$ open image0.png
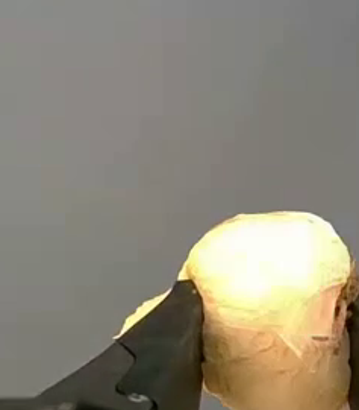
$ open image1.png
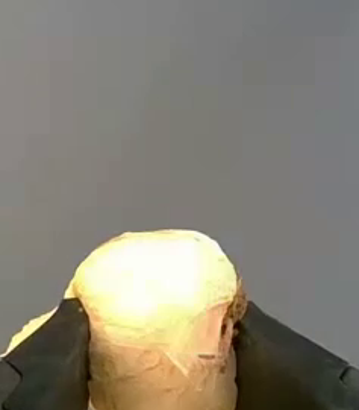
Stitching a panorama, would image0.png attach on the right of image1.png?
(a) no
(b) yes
a
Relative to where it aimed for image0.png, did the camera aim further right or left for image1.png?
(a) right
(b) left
a
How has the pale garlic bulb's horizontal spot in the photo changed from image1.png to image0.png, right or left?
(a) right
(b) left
a
